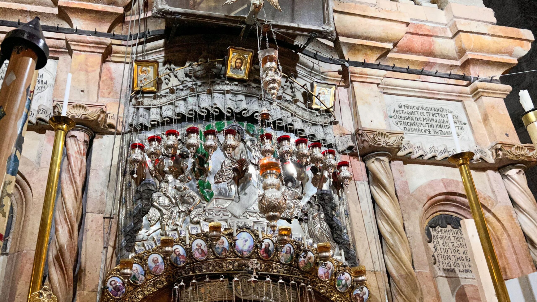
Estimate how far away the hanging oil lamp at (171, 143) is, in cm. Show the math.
Opposite edges: (172, 129), (169, 156)
Physical size ≈ 28.5 cm
Apparent size = √((172 - 169)² + (156 - 129)²) = 27 px
Focal length ≈ 510 px
Distance = focal length × physical size / apparent size = 510 × 28.5 / 27 = 538.3 cm
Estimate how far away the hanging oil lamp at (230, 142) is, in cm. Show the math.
Opposite edges: (232, 128), (228, 156)
Physical size ≈ 29.4 cm
Apparent size = √((232 - 228)² + (156 - 128)²) = 28 px
Distance = focal length × physical size / apparent size = 510 × 29.4 / 28 = 535.5 cm
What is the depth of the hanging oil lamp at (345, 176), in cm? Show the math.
Opposite edges: (340, 161), (347, 188)
Physical size ≈ 31.9 cm
Apparent size = √((347 - 340)² + (188 - 161)²) = 28 px
Distance = focal length × physical size / apparent size = 510 × 31.9 / 28 = 581.0 cm
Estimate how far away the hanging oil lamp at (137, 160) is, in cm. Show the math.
Opposite edges: (135, 142), (135, 177)
Physical size ≈ 35.6 cm
Apparent size = 177 - 142 = 35 px
Distance = focal length × physical size / apparent size = 510 × 35.6 / 35 = 518.7 cm
